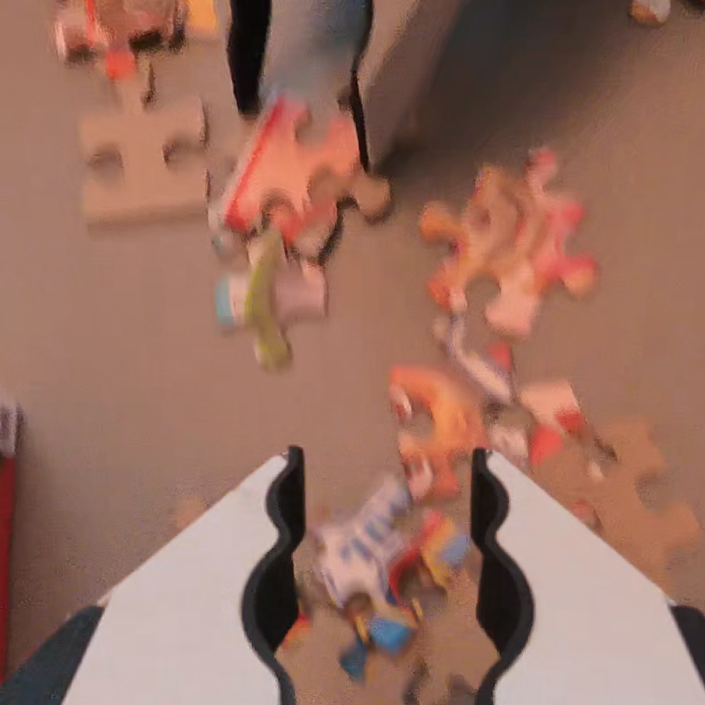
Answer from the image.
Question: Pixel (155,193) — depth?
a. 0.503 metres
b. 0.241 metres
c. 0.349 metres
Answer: b

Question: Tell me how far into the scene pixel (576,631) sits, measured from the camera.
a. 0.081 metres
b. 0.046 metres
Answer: a

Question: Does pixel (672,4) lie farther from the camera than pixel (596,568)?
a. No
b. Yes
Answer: b

